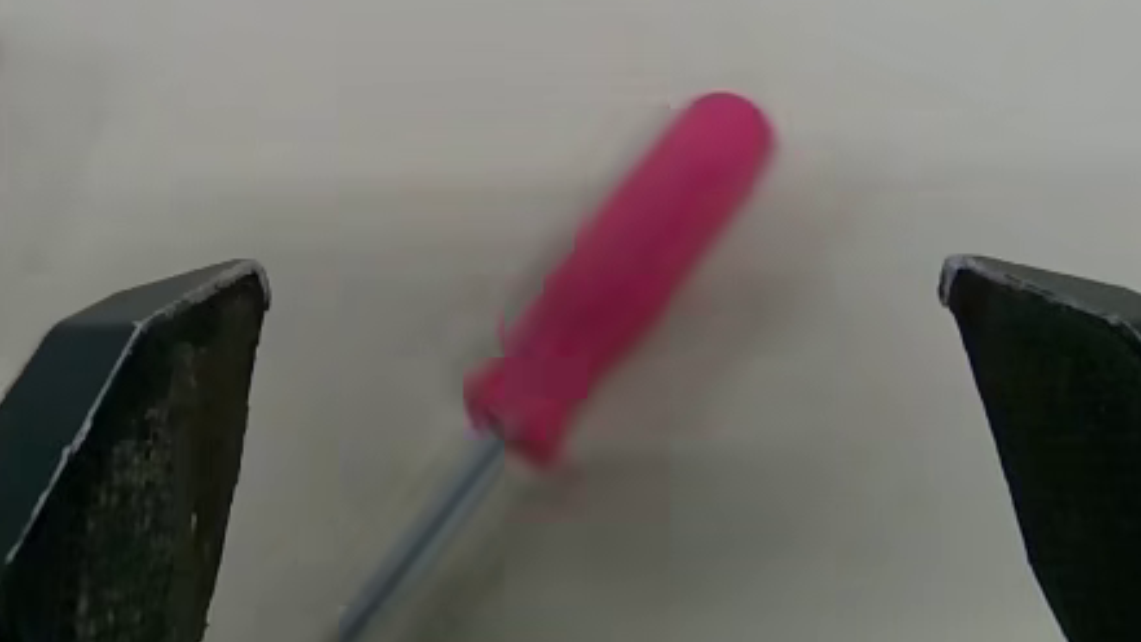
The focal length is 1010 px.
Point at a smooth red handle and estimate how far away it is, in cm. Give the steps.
Pixel: (645, 239)
Endpoints: (577, 235), (666, 301)
Apparent size = sqrt((666 - 577)^2 + (301 - 235)^2) = 111 px
True size: about 2.0 cm
Depth = focal length * true size / apparent size = 1010 * 2.0 / 111 = 18.2 cm
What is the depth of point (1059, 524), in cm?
8.1
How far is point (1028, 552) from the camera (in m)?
0.086
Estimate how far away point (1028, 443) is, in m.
0.086
